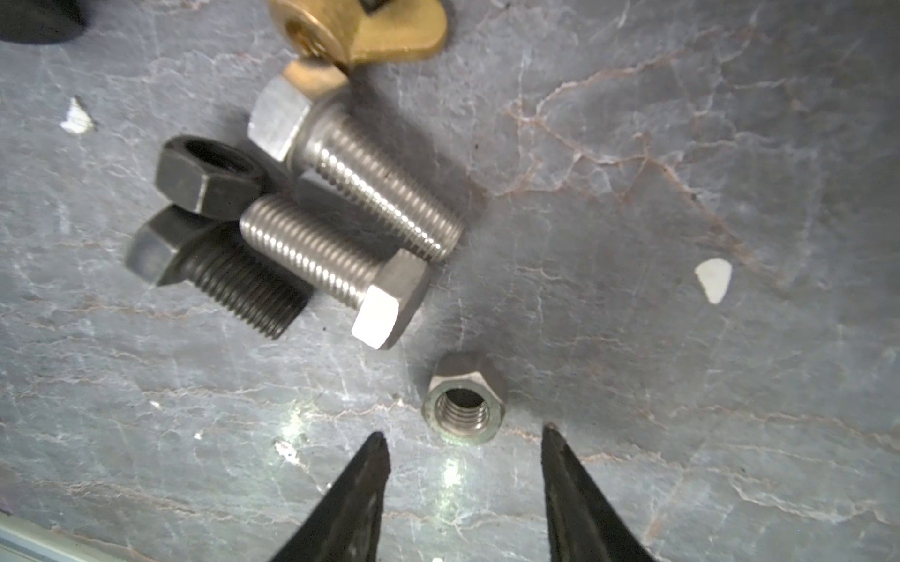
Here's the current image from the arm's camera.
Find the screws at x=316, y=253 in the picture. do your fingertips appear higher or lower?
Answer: lower
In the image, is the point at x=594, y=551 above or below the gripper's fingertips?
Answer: below
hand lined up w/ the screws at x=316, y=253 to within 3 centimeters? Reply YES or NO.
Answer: NO
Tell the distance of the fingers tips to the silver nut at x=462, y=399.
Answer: 1.7 centimeters
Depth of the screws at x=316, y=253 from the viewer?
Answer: 8.3 centimeters
